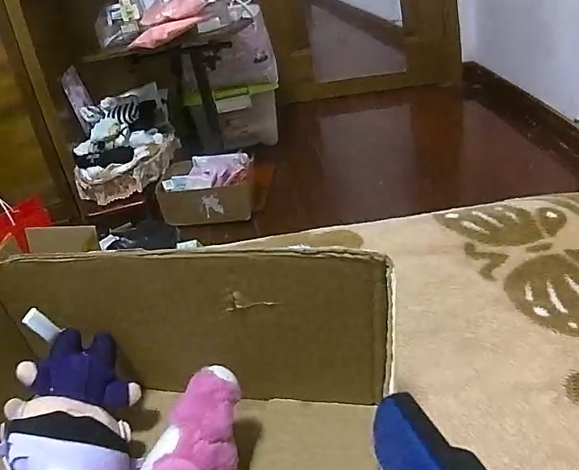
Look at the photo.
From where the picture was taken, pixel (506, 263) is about 0.36 meters away.
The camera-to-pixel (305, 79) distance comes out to 1.94 meters.
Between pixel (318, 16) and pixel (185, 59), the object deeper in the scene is pixel (318, 16).
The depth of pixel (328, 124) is 1.80 meters.
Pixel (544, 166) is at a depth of 1.44 meters.
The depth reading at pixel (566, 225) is 0.39 meters.
